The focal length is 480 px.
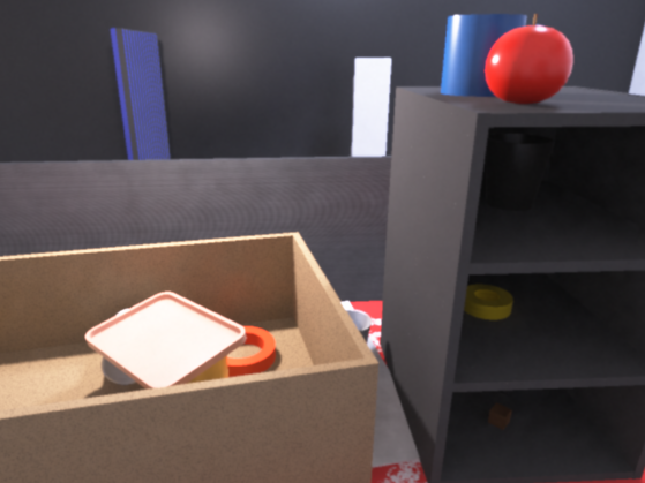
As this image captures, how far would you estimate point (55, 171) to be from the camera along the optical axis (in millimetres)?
1106

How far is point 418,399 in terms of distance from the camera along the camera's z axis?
1.997 feet

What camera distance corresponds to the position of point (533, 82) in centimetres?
44.4

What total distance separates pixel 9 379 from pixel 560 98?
85.0cm

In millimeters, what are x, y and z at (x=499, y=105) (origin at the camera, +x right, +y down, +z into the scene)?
(169, -131, 471)

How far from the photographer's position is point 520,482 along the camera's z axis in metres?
0.577

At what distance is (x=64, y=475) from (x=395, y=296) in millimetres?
467

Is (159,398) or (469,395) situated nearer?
(159,398)

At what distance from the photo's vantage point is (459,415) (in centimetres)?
66.8

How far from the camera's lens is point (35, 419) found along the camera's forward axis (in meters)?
0.430

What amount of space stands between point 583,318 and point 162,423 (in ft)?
1.751

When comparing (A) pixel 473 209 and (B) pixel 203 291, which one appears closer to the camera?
(A) pixel 473 209

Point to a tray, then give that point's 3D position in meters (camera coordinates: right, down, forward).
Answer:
[165, 340], at (-0.221, 0.140, 0.674)

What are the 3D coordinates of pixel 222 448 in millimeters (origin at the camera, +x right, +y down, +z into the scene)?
(-104, 215, 496)

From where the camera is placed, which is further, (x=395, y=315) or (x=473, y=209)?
(x=395, y=315)

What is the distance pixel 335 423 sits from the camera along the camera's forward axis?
1.716 ft

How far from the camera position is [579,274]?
0.684m

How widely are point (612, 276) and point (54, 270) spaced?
2.654ft
